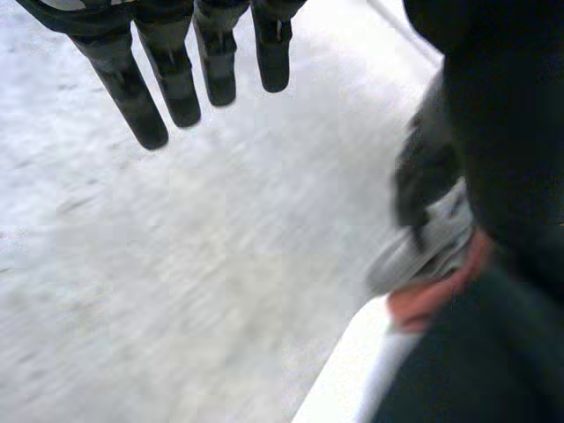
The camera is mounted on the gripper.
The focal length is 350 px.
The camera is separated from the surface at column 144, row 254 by 65.7 centimeters.
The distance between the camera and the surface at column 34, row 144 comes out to 67.0 centimeters.
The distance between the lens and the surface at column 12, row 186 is 60.8 centimeters.
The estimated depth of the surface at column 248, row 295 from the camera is 71.6 centimeters.
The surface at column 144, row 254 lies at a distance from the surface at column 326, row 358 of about 42.7 centimeters.
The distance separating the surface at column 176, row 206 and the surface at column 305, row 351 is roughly 40.8 centimeters.
